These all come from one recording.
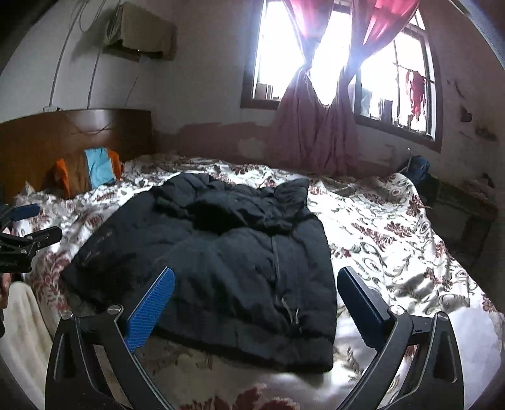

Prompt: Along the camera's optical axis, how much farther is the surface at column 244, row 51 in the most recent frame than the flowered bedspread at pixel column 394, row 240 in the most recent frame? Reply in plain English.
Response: My estimate is 650 millimetres.

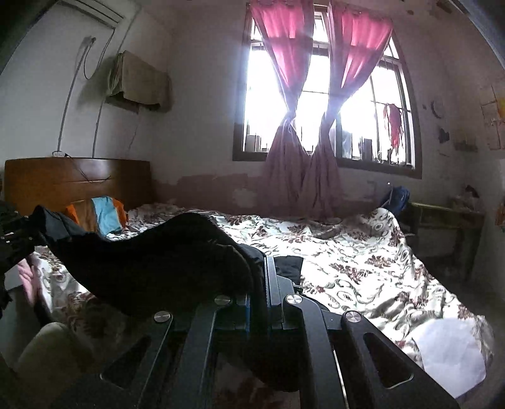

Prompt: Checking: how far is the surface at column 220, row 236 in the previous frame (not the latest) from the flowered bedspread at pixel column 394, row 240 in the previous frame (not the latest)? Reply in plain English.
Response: That's roughly 528 millimetres.

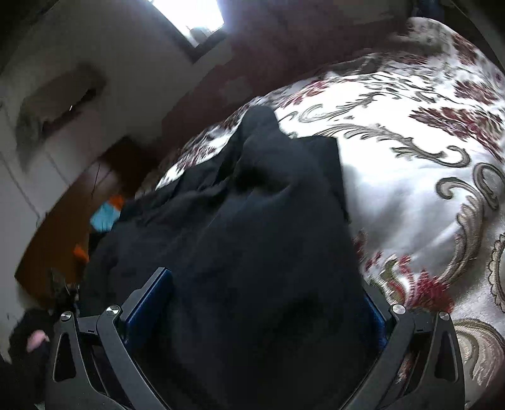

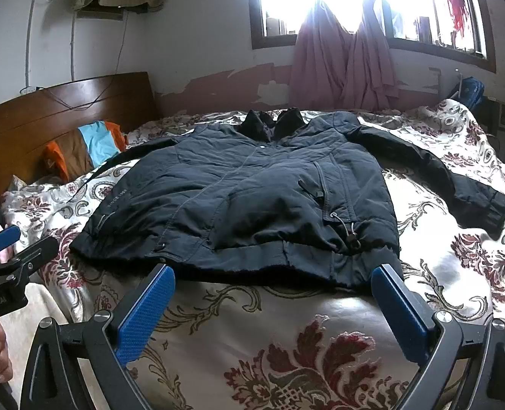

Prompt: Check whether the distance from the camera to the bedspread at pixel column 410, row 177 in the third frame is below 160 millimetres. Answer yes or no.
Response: yes

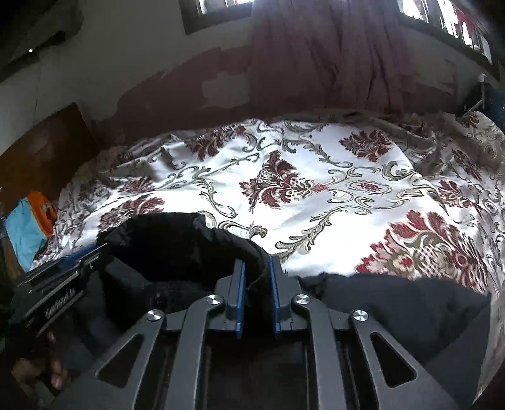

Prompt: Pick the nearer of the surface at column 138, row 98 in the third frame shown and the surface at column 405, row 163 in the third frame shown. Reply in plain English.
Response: The surface at column 405, row 163 in the third frame shown sits closer.

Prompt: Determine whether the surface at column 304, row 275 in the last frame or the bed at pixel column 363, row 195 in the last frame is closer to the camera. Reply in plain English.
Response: That would be the surface at column 304, row 275 in the last frame.

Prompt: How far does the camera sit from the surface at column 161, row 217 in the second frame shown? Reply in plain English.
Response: 1417 millimetres from the camera.

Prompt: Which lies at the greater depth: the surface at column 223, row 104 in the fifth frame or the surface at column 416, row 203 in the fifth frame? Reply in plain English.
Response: I think the surface at column 223, row 104 in the fifth frame.

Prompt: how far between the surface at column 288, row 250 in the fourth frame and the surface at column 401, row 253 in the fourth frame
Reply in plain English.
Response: It's about 122 millimetres.

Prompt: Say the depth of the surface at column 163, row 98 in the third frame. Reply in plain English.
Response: The depth is 1075 millimetres.

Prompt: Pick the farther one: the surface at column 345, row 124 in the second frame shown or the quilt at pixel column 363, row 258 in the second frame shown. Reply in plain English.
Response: The surface at column 345, row 124 in the second frame shown is farther.

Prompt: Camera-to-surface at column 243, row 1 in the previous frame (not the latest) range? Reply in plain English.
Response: 1102 millimetres or so.

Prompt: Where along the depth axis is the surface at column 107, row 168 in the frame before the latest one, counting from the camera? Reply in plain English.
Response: Roughly 568 millimetres from the viewpoint.

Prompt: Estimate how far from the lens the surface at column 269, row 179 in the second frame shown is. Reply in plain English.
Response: That's 1518 millimetres.

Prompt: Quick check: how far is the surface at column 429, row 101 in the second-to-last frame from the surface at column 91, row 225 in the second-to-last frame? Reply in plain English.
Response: My estimate is 1684 millimetres.

